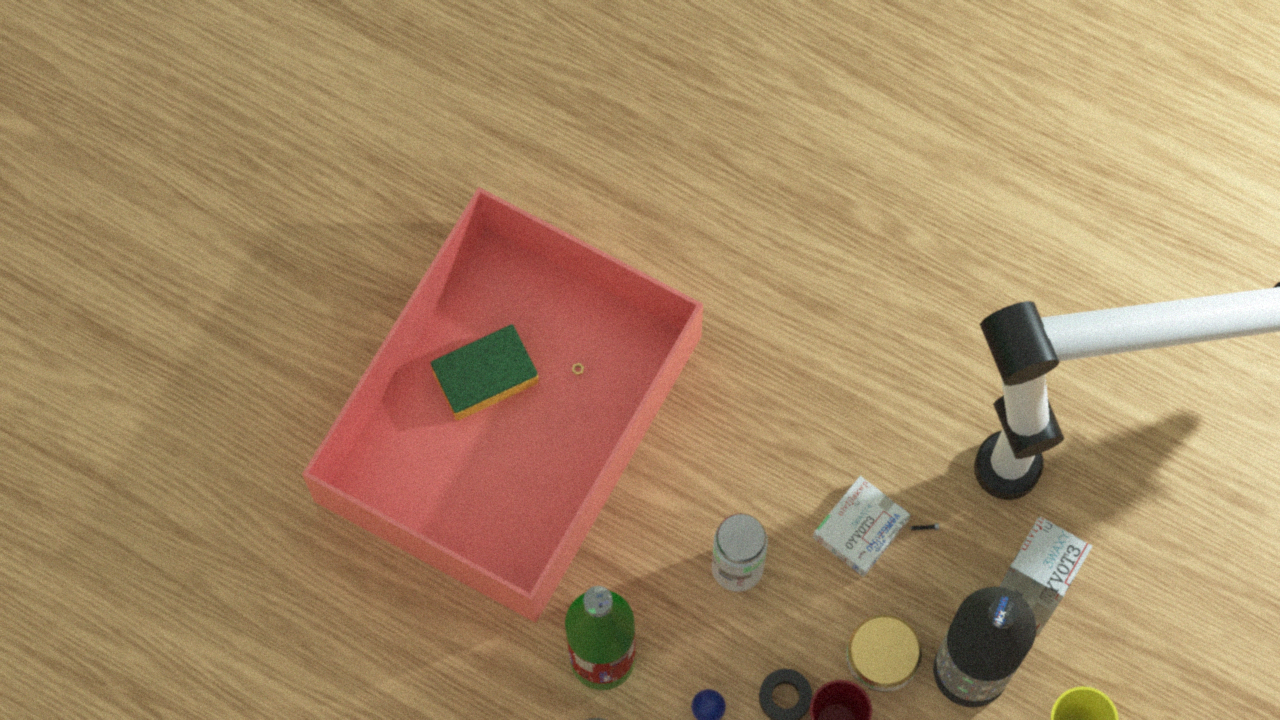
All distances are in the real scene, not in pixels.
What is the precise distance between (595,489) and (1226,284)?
0.818 m

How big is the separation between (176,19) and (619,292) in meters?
0.665

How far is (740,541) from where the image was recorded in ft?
10.020

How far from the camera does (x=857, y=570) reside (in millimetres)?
3182

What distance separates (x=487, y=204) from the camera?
323.6 centimetres

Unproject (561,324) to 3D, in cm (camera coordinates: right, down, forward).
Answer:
(-9.4, -4.3, 328.2)

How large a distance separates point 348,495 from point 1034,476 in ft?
2.608

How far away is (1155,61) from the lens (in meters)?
3.388

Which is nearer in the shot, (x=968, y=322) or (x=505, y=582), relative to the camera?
(x=505, y=582)

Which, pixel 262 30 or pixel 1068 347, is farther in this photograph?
pixel 262 30

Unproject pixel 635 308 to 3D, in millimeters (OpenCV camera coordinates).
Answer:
(-5, -62, 3288)

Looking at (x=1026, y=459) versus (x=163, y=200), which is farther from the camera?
(x=163, y=200)

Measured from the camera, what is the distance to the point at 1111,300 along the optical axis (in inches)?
129.61

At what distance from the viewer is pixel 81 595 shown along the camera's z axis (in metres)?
3.185

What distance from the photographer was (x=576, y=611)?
116.47 inches

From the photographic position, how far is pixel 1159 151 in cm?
335.1

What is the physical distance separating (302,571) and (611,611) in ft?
1.524

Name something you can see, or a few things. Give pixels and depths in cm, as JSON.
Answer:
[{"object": "bottle", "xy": [984, 646], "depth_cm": 290.2}, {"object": "jar", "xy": [739, 552], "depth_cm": 305.0}]
